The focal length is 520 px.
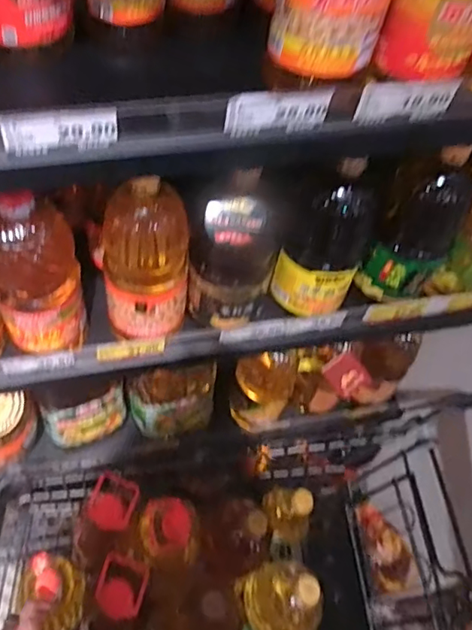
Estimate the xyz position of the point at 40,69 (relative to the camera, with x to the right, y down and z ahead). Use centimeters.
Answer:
(-19.8, -24.8, 47.3)

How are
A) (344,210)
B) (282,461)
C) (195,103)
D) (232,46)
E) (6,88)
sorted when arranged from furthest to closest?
1. (282,461)
2. (344,210)
3. (232,46)
4. (6,88)
5. (195,103)

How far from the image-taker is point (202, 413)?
3.357ft

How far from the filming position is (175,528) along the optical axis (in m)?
0.820

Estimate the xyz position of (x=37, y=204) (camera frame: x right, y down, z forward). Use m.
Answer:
(-0.209, -0.114, 0.512)

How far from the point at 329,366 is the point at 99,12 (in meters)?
0.691

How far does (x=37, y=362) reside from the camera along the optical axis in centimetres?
67.4

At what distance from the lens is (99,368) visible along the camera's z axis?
27.97 inches

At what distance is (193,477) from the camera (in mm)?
1109

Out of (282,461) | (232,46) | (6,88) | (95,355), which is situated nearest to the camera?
(6,88)

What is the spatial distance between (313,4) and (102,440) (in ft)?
2.884

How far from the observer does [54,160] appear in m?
0.405

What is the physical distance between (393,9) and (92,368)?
543 millimetres

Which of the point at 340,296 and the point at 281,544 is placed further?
the point at 281,544

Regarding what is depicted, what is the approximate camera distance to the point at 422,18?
41.8 centimetres

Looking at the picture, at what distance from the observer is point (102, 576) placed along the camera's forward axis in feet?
2.592

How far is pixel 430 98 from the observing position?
1.504 feet

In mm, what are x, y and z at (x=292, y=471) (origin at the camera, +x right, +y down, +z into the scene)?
(89, 260, 996)

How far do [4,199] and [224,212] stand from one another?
0.770 ft

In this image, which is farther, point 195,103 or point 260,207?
point 260,207

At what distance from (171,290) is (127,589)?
430mm

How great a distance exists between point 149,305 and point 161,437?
0.434 metres

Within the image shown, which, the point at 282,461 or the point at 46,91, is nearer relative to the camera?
the point at 46,91
